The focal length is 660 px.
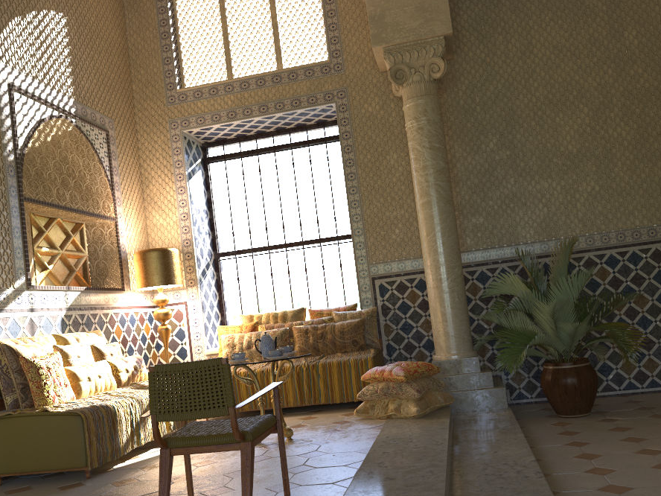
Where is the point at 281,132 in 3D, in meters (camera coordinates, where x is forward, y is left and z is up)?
(12.47, 0.92, 2.17)

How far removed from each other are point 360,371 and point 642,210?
5.05 m

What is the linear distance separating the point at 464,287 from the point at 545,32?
438 centimetres

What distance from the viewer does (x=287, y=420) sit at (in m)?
9.23

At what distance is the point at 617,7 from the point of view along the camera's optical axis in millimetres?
10590

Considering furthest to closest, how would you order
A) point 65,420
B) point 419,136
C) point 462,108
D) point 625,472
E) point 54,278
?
1. point 462,108
2. point 419,136
3. point 54,278
4. point 65,420
5. point 625,472

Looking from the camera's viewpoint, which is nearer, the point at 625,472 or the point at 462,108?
the point at 625,472

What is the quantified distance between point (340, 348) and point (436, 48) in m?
4.76

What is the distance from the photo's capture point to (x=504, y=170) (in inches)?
422

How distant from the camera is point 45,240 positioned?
366 inches

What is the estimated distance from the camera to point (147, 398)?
8.13m

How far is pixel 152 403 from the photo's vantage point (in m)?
4.76

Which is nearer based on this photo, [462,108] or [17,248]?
[17,248]

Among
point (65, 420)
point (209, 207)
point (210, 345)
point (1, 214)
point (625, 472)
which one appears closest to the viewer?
point (625, 472)

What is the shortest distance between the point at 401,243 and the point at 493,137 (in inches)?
89.1

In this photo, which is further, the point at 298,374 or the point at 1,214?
the point at 298,374

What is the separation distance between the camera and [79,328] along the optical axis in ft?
30.4

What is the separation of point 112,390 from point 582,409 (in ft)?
20.4

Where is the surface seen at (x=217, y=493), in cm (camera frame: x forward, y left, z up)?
(562, 98, -212)

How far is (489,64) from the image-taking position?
10.9 m

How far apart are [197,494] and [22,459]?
8.02 feet

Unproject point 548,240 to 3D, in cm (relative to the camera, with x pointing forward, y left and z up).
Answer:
(1051, -346, 11)

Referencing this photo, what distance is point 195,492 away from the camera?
5.74 meters
